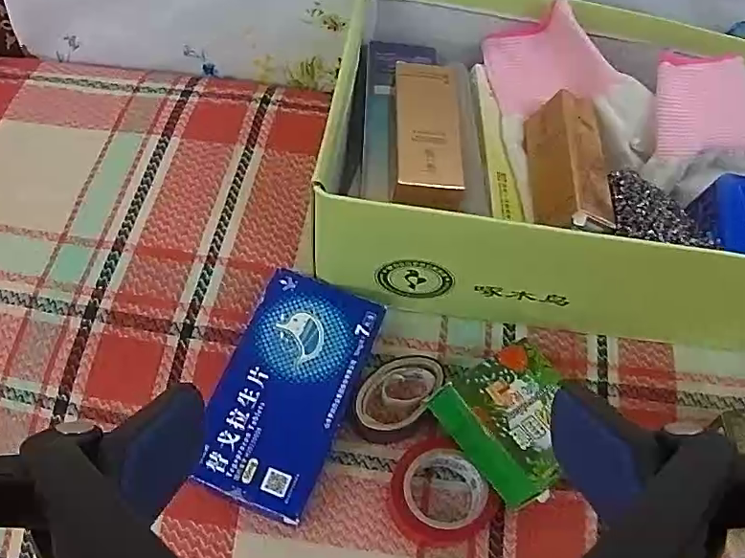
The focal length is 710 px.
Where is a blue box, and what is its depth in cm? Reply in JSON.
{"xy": [288, 378], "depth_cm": 30.5}
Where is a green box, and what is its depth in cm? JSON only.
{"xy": [395, 253], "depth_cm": 30.7}
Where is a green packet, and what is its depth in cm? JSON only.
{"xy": [495, 404], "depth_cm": 29.1}
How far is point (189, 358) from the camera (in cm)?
32.4
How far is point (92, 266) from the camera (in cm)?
34.6
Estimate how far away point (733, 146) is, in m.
0.352
